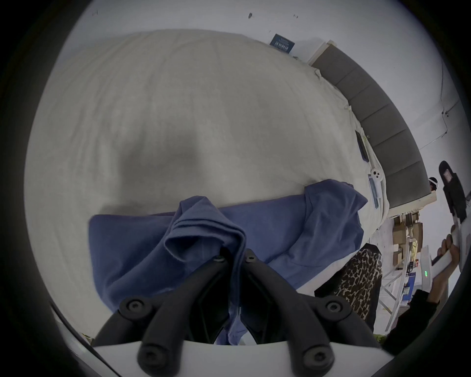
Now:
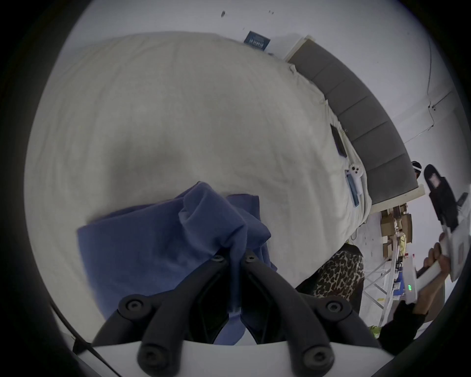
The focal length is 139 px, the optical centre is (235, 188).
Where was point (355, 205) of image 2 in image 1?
[375, 208]
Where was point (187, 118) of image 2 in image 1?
[247, 116]
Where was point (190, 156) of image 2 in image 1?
[256, 151]
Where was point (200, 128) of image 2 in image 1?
[260, 127]
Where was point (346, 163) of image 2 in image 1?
[368, 168]
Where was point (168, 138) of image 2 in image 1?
[234, 132]
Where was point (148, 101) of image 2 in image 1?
[206, 94]
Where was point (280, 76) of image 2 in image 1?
[310, 82]
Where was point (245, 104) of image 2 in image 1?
[290, 108]
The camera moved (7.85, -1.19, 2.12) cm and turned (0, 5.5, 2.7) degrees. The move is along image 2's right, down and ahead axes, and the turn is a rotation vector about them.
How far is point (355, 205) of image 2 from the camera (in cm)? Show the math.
Match in image 1: (375, 208)
Lens distortion: too large to triangulate
Depth ≈ 41.1 cm
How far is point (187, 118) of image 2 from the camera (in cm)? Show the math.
Match in image 1: (247, 116)
Lens distortion: too large to triangulate
Depth ≈ 21.5 cm
